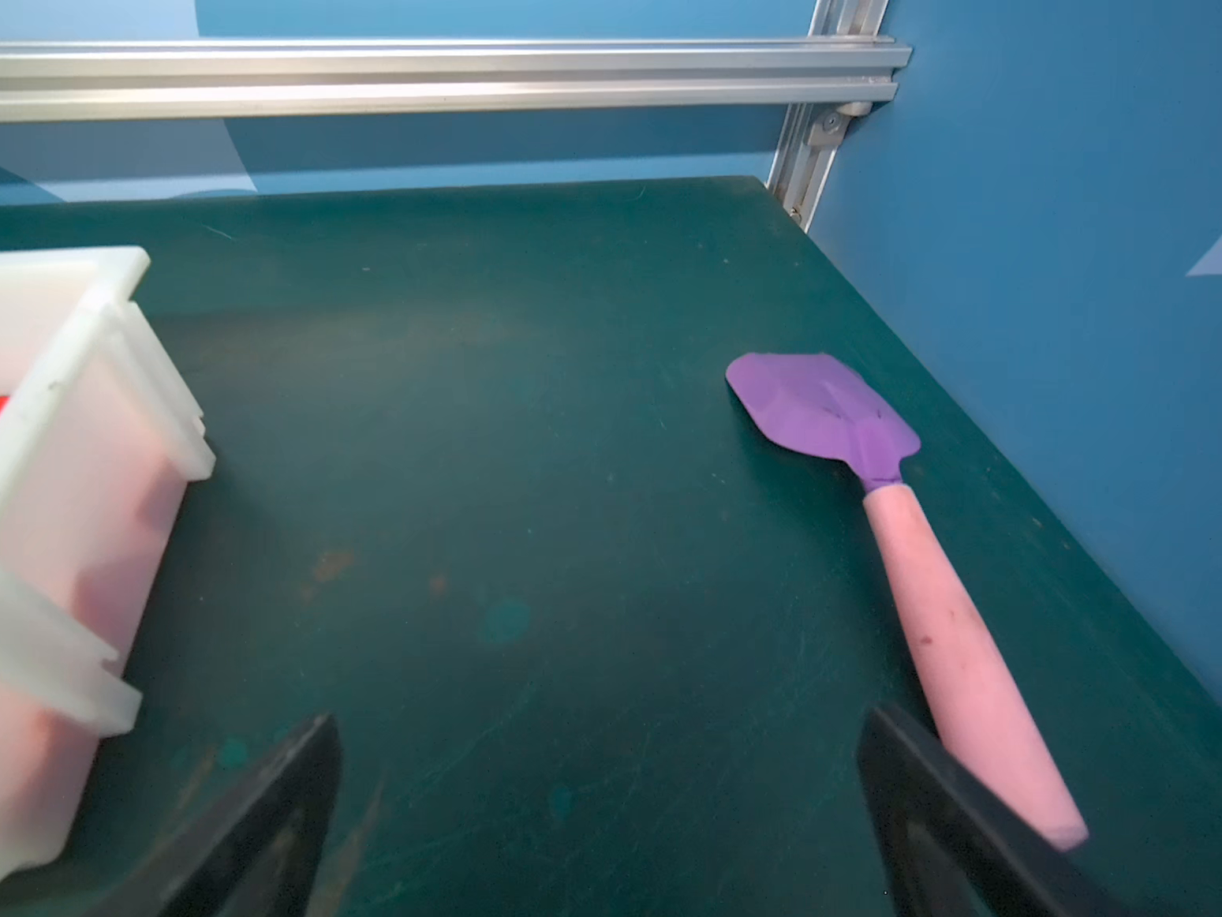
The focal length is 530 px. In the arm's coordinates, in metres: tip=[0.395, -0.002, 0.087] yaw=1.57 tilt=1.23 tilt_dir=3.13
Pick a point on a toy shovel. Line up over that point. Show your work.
Toy shovel: at (928, 590)
Going straight down, the gripper lands at: (561, 827)
Offset right in the image: about 0.118 m
Offset up in the image: about 0.057 m
Image right, in the arm's axes = (cos(yaw), sin(yaw)) = (cos(1.57), sin(1.57)) = (0.001, 1.000)
Image up, in the arm's axes = (-sin(yaw), cos(yaw)) = (-1.000, 0.001)
Move = offset right * image right + offset up * image up = 0.118 * (0.001, 1.000) + 0.057 * (-1.000, 0.001) = (-0.057, 0.118) m
Target = tip + move = (0.395, -0.002) + (-0.057, 0.118) = (0.338, 0.116) m
Length of the move = sqrt((-0.057)^2 + 0.118^2) = 0.131 m
Already lined up (within 0.02 m)? 0.131 >= 0.02, so no
